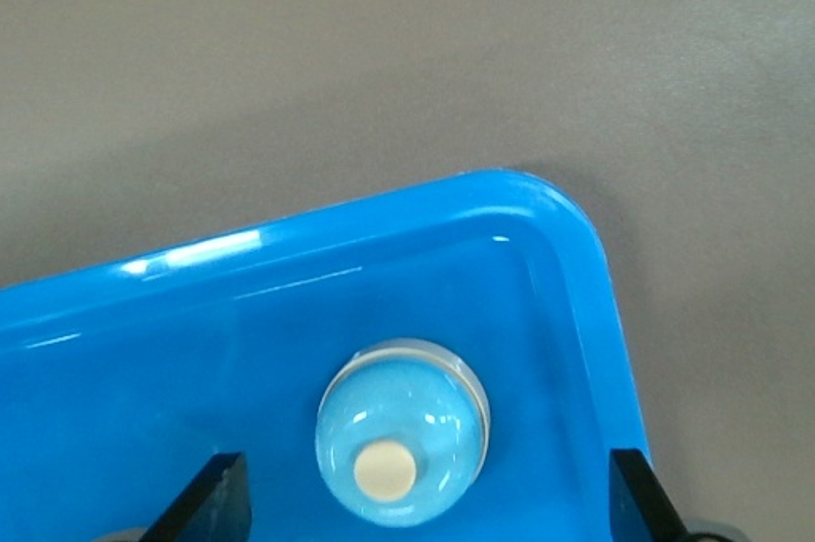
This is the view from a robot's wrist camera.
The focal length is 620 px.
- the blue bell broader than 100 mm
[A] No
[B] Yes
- [A]
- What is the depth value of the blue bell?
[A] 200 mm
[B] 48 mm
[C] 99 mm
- [A]
